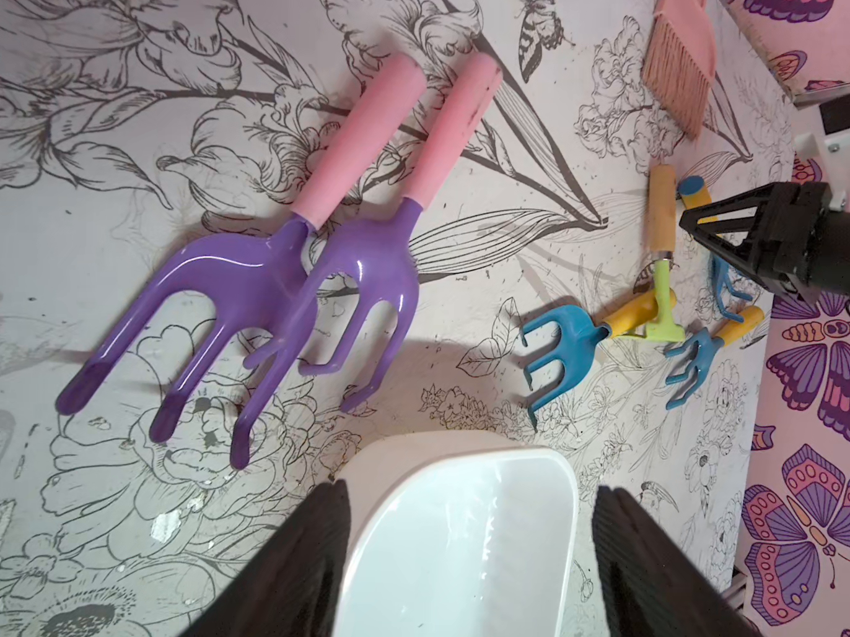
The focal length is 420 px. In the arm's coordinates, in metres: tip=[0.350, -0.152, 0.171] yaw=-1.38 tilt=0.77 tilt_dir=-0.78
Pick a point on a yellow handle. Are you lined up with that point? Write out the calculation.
Yellow handle: at (640, 309)
Going straight down, the gripper lands at: (290, 363)
Gap right in the image ≈ 0.299 m
Gap up in the image ≈ -0.002 m
Image right, in the arm's axes = (cos(yaw), sin(yaw)) = (cos(-1.38), sin(-1.38)) = (0.190, -0.982)
Image up, in the arm's axes = (-sin(yaw), cos(yaw)) = (0.982, 0.190)
Move = gap right · image right + gap up · image up = 0.299 · (0.190, -0.982) + (-0.002) · (0.982, 0.190) = (0.055, -0.294) m
New position = tip + move = (0.350, -0.152) + (0.055, -0.294) = (0.405, -0.446) m
Length of the move = √(0.055² + (-0.294)²) = 0.299 m
Lined up (within 0.02 m)? 0.299 ≥ 0.02, so no
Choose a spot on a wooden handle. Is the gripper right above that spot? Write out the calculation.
Wooden handle: at (661, 194)
Going straight down, the gripper lands at: (290, 363)
Gap right in the image ≈ 0.330 m
Gap up in the image ≈ 0.099 m
Image right, in the arm's axes = (cos(yaw), sin(yaw)) = (cos(-1.38), sin(-1.38)) = (0.190, -0.982)
Image up, in the arm's axes = (-sin(yaw), cos(yaw)) = (0.982, 0.190)
Move = gap right · image right + gap up · image up = 0.330 · (0.190, -0.982) + 0.099 · (0.982, 0.190) = (0.160, -0.305) m
New position = tip + move = (0.350, -0.152) + (0.160, -0.305) = (0.510, -0.457) m
Length of the move = √(0.160² + (-0.305)²) = 0.344 m
Lined up (within 0.02 m)? 0.344 ≥ 0.02, so no
